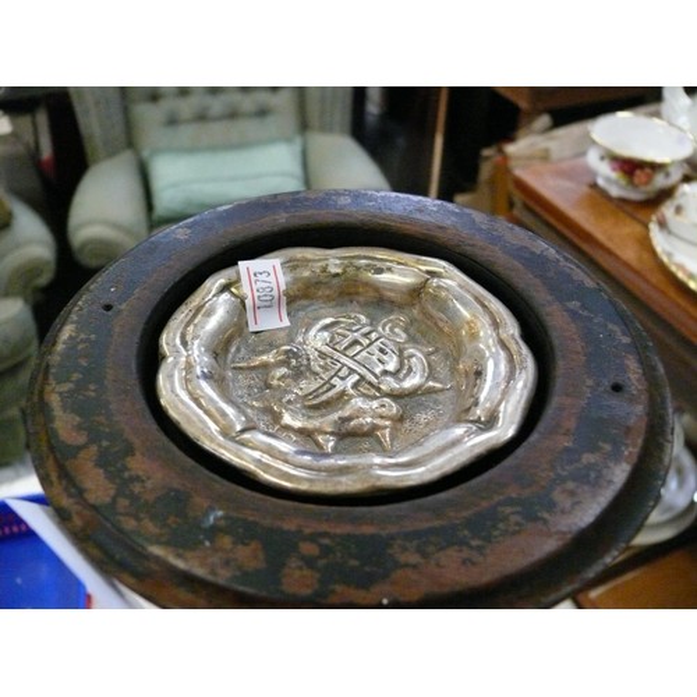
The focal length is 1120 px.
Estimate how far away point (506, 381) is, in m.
1.902
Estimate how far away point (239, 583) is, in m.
1.671
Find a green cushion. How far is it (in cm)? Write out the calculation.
Pixel: (220, 176)
Endpoints: (151, 190), (301, 162)
Span in pixels = sqrt((301 - 151)^2 + (190 - 162)^2) = 153 px
Physical span ≈ 42.3 cm
Depth = focal length * physical span / span in pixels = 1120 * 42.3 / 153 = 309.6 cm
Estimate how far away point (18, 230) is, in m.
2.827
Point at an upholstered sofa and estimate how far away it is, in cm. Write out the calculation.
Pixel: (202, 156)
Endpoints: (82, 179), (350, 128)
Span in pixels = sqrt((350 - 82)^2 + (179 - 128)^2) = 273 px
Physical span ≈ 77.4 cm
Depth = focal length * physical span / span in pixels = 1120 * 77.4 / 273 = 317.5 cm
